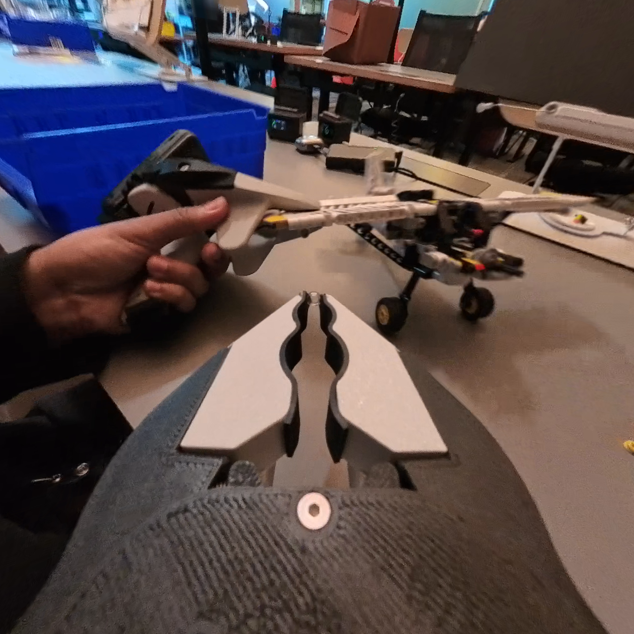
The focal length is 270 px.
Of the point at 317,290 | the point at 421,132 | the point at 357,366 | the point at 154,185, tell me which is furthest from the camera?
the point at 421,132

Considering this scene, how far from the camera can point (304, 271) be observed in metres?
0.301

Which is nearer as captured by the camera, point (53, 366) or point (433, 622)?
point (433, 622)

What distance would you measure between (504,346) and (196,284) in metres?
0.269

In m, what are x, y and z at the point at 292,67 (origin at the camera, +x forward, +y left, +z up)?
(2.134, 0.185, 1.915)

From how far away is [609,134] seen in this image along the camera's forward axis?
31.3cm

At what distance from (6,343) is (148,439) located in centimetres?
17.8

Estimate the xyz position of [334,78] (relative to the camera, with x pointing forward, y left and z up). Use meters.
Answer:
(1.995, -0.122, 1.712)

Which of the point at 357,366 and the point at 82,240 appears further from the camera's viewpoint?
the point at 82,240

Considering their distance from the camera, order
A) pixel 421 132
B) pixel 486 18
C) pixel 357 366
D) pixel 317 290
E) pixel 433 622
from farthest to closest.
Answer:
pixel 421 132, pixel 486 18, pixel 317 290, pixel 357 366, pixel 433 622

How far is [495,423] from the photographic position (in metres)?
0.195

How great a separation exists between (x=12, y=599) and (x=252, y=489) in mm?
174

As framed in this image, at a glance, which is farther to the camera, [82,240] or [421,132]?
[421,132]

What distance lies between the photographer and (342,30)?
5.699 ft

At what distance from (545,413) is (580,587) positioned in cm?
10.0

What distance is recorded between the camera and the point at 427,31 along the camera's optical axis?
2.004 metres

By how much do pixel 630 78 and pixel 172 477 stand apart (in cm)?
52.6

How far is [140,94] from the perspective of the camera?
41.9 cm

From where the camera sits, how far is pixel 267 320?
0.110m

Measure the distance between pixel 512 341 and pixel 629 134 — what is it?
27.4 centimetres

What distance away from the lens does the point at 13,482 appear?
0.631 ft

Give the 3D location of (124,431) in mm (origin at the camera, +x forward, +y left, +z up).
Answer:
(232, 164, -97)

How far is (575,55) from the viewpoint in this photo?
32.2cm
